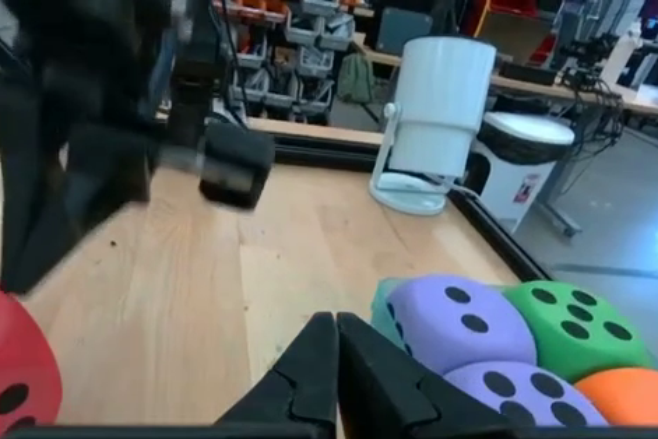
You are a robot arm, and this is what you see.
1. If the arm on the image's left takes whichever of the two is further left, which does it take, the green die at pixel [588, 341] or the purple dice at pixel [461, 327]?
The purple dice
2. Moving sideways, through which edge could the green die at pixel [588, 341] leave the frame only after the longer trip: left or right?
Left
